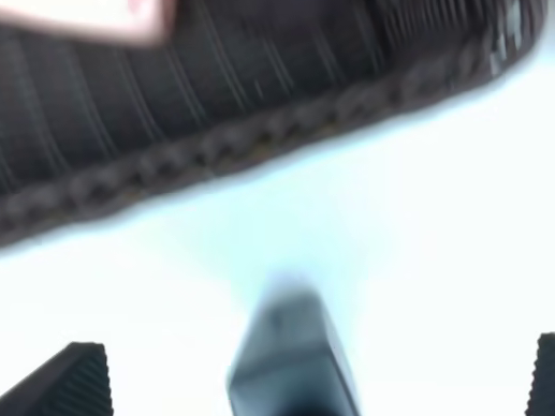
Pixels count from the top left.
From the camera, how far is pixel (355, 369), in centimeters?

27.3 centimeters

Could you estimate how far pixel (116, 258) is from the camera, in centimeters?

27.7 centimeters

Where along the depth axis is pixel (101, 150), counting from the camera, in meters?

0.269 meters

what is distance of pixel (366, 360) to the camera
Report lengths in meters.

0.273 meters

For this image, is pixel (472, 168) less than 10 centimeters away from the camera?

no

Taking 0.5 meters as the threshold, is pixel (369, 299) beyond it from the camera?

no

